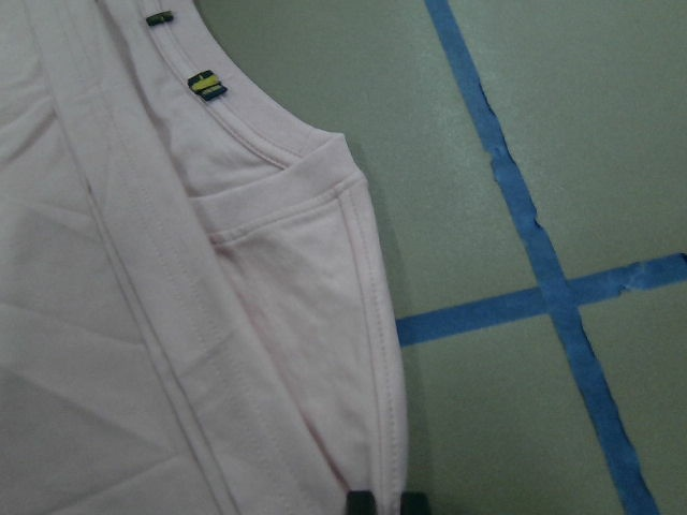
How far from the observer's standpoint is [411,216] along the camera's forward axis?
7.45 inches

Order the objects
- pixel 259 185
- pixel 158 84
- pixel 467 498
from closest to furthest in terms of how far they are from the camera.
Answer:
pixel 467 498 < pixel 259 185 < pixel 158 84

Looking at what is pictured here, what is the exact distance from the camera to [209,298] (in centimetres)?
18.3

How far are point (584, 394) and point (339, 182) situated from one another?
114 mm

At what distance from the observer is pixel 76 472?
16.5cm

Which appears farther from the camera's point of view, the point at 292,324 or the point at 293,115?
the point at 293,115

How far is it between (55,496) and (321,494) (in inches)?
3.47

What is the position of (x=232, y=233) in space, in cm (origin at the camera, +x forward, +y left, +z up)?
(19.2, 4.4, 0.9)

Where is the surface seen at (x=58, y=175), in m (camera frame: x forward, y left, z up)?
(0.206, 0.119, 0.034)

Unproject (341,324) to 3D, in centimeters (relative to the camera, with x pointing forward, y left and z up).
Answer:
(17.6, 0.1, -2.4)

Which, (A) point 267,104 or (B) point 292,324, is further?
(A) point 267,104

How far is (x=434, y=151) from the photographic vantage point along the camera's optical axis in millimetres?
199

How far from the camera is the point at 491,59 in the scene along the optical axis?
0.698ft

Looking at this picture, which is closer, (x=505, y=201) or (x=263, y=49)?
(x=505, y=201)

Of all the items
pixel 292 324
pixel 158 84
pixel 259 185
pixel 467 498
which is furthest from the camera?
pixel 158 84

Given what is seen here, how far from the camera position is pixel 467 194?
19.1cm

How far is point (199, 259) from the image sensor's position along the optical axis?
0.621 ft

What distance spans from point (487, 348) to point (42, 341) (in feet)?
0.525

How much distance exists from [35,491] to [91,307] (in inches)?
2.50

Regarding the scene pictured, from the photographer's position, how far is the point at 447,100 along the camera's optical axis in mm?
207

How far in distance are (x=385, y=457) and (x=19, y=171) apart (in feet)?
0.614

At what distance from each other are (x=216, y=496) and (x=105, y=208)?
118 mm

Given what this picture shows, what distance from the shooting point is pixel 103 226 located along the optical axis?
0.196m
